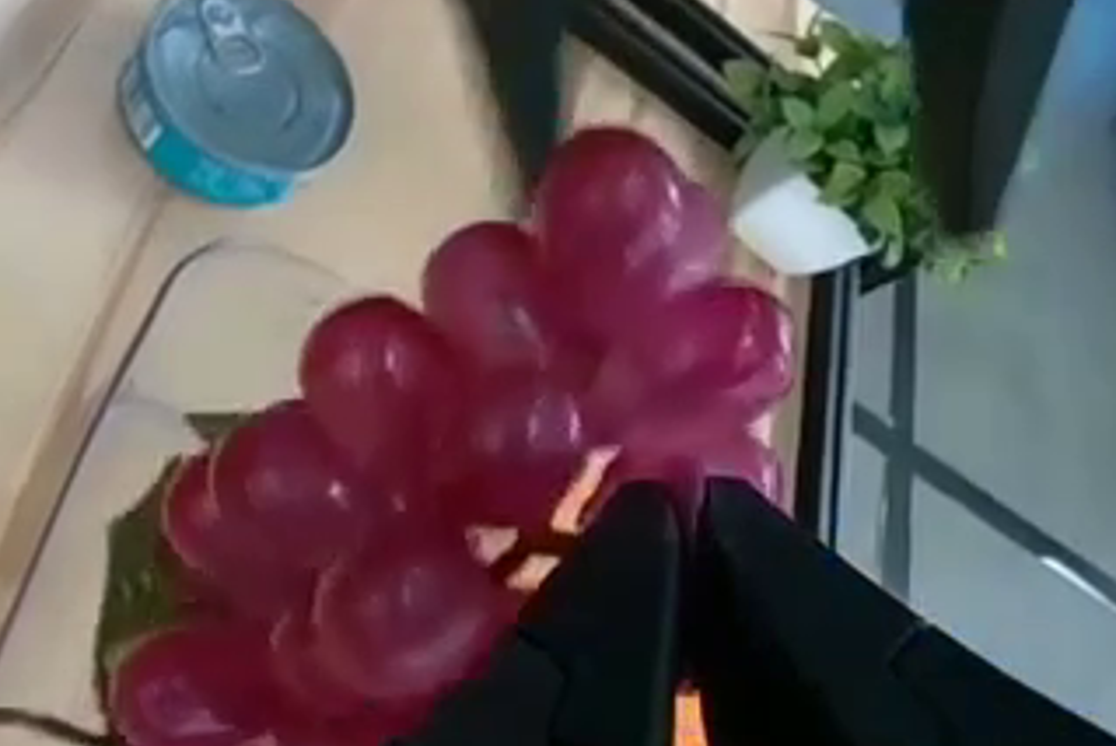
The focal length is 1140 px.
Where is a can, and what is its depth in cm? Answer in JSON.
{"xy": [232, 78], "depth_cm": 43.3}
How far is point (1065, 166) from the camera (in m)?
3.15
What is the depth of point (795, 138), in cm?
57.1
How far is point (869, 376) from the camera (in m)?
2.19
